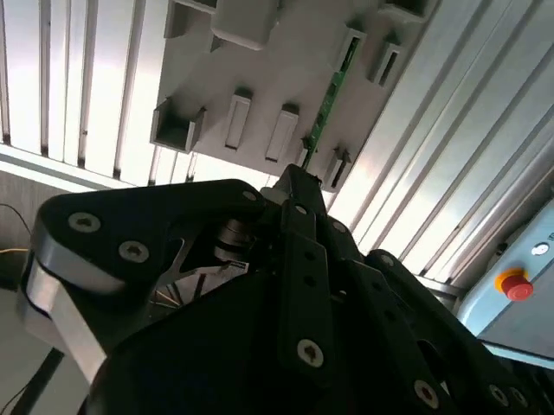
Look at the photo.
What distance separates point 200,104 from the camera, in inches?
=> 13.1in
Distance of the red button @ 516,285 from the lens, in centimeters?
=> 37.6cm
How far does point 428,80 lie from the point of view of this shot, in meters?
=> 0.321m
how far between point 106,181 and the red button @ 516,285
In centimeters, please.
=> 47.6cm
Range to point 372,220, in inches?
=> 16.1in
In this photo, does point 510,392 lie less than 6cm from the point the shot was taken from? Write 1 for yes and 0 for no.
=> 0
